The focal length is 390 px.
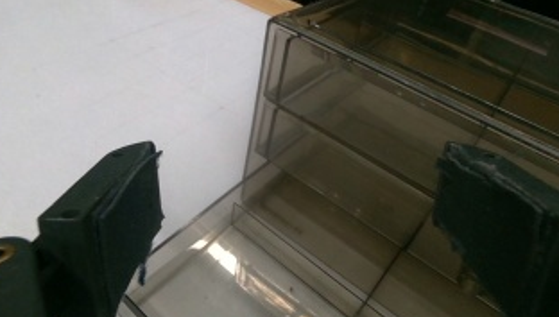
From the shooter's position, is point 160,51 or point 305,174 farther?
point 160,51

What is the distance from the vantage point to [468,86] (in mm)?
215

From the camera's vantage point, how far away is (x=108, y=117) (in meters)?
0.236

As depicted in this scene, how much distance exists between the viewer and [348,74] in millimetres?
132

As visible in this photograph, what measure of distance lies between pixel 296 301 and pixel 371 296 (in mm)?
35

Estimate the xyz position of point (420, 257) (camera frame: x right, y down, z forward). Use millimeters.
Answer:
(54, 38, 153)

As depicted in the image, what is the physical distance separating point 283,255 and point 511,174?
0.124m

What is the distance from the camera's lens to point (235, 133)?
25.0 centimetres

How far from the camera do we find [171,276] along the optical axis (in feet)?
0.551

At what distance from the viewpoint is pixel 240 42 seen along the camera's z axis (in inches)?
13.30

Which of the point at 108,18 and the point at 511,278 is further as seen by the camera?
the point at 108,18

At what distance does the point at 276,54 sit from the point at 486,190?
89mm

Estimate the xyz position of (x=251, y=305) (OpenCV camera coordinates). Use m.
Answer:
(-0.012, 0.063, 0.167)

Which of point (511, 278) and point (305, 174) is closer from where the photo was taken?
point (511, 278)

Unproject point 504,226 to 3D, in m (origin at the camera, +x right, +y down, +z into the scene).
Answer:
(0.044, 0.013, 0.077)

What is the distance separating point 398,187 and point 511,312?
0.070m

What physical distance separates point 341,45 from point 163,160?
13.2cm

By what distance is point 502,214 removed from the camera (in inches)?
3.03

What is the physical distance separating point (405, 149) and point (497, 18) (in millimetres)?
115

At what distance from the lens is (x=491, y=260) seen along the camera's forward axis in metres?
0.081

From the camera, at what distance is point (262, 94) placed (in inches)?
6.20

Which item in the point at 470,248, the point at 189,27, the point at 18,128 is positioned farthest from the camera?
the point at 189,27

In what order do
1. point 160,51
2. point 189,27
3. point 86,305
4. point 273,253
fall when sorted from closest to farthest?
point 86,305 → point 273,253 → point 160,51 → point 189,27
